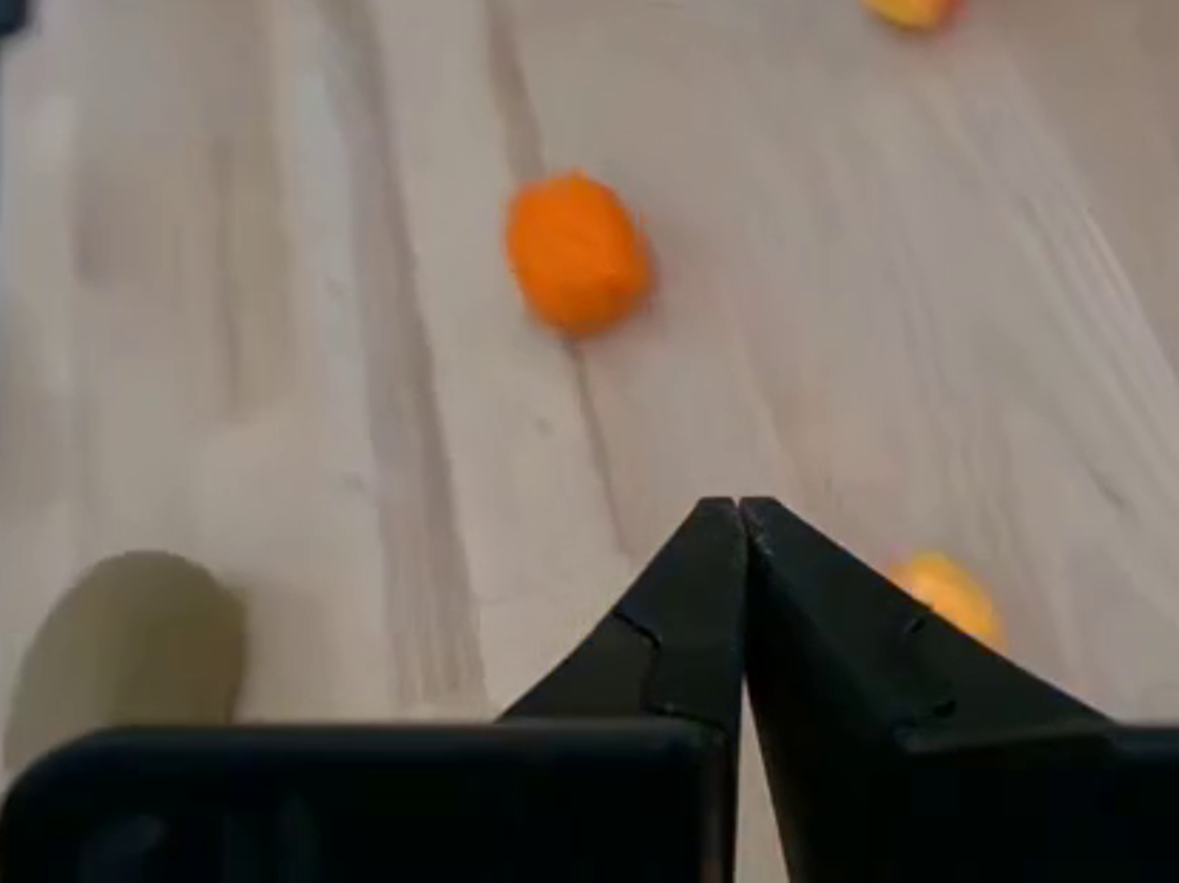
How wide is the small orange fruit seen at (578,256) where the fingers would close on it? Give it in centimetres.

3.4

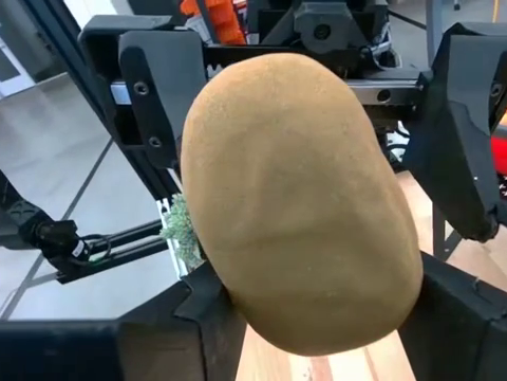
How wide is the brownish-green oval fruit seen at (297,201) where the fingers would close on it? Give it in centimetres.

4.2

